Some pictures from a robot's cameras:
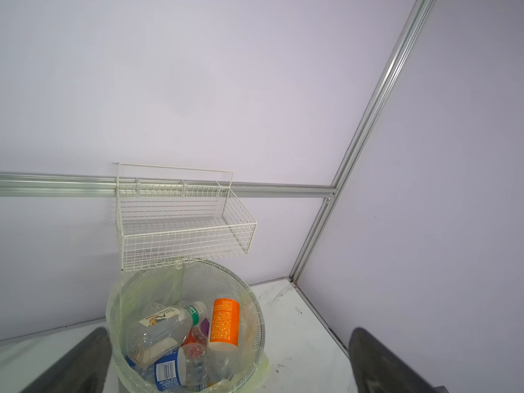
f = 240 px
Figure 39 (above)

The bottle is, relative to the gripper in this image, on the left.
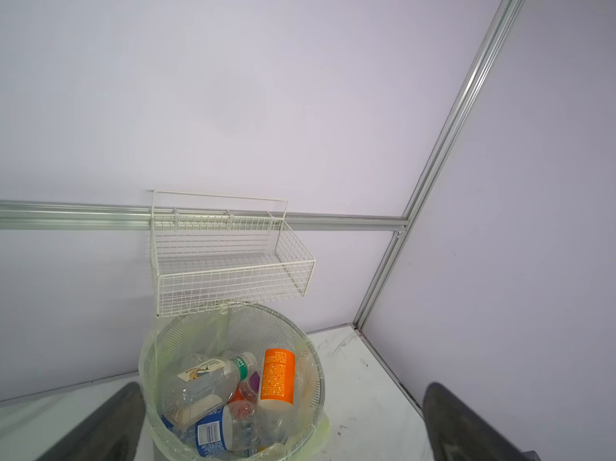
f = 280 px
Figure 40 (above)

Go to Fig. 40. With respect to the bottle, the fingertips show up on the right side of the frame.
